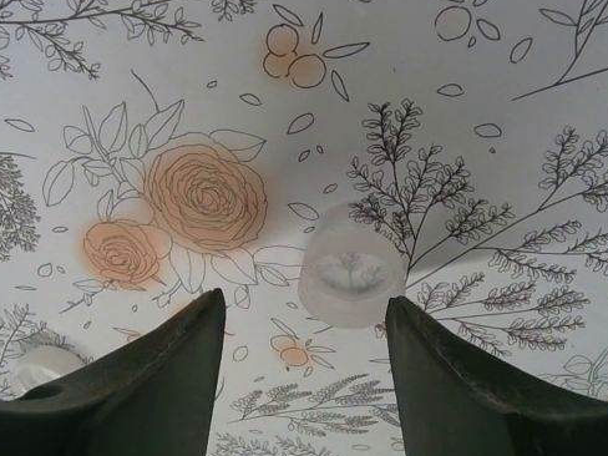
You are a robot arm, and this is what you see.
In terms of distance to the camera, between the spot at 187,345 and the spot at 49,135 the larger belongs to the spot at 49,135.
Of the spot at 122,76 and the spot at 148,355, the lower depth value goes to the spot at 148,355.
The estimated depth of the spot at 47,396 from the camera is 70 millimeters.
The depth at the spot at 562,315 is 159 millimeters.
From the viewpoint of this photo, the spot at 257,222 is 156 millimeters away.
The spot at 49,135 and the spot at 122,76 are 33 millimeters apart.
The 3D distance between the spot at 187,345 and the spot at 562,315 comes to 123 millimeters.
Measured in 3D, the distance from the spot at 257,222 to the spot at 148,355 is 69 millimeters.
